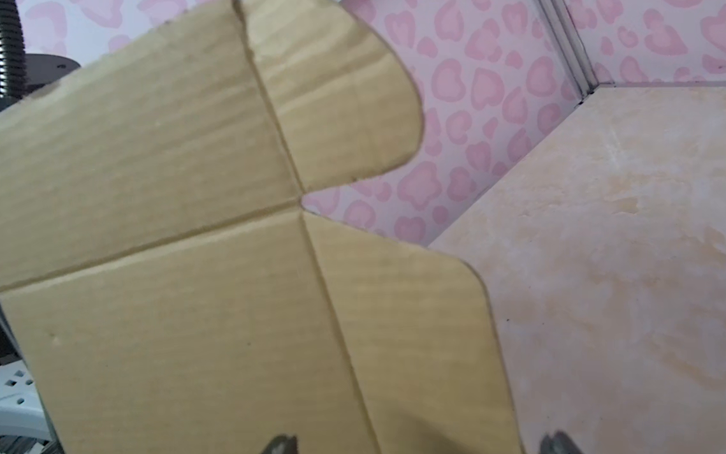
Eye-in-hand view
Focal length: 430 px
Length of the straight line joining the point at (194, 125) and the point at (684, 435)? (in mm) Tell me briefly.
approx 366 mm

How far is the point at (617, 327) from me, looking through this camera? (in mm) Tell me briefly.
About 381 mm from the camera.

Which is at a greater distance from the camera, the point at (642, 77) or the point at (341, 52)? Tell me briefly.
My answer is the point at (642, 77).

